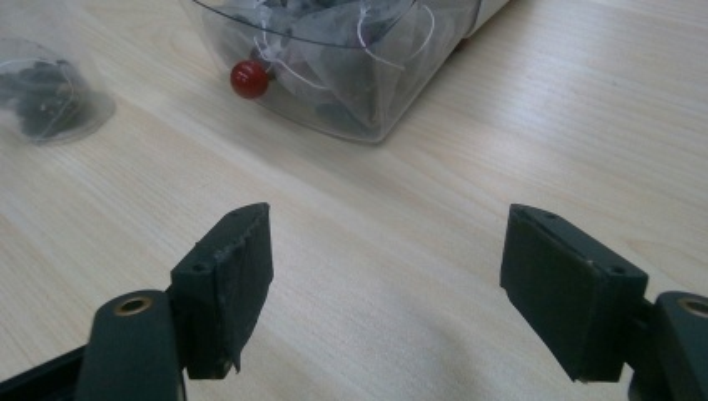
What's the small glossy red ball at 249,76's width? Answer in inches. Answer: Approximately 0.6 inches
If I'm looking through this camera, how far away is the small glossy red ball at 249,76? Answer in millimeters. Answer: Approximately 164 millimeters
